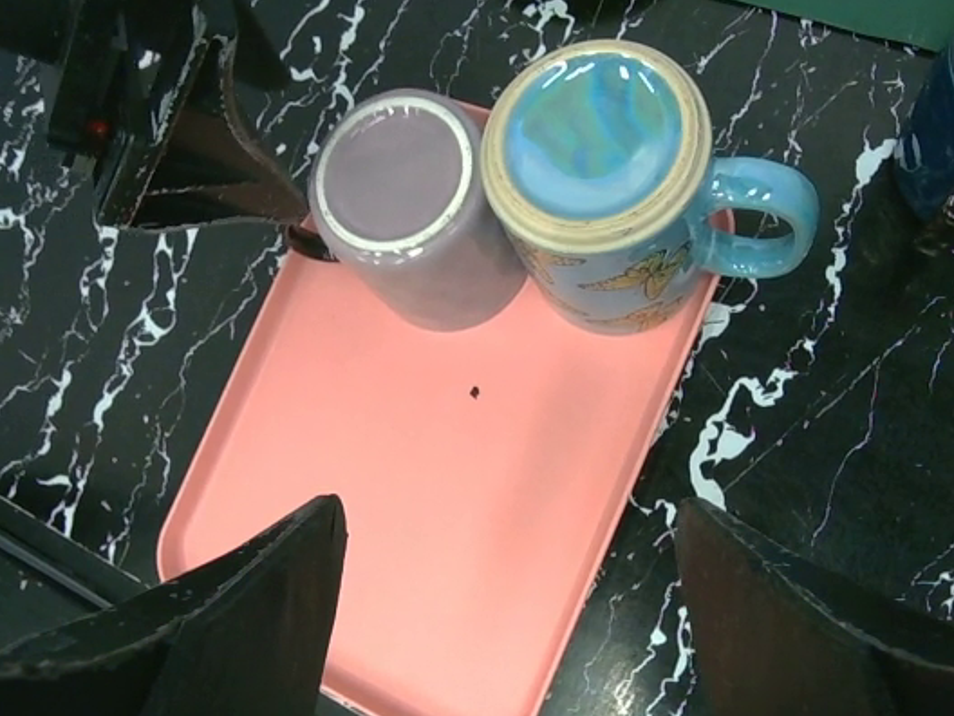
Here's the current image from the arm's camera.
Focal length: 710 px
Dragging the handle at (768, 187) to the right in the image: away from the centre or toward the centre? Away from the centre
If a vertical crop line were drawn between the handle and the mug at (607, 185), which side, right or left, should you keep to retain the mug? Left
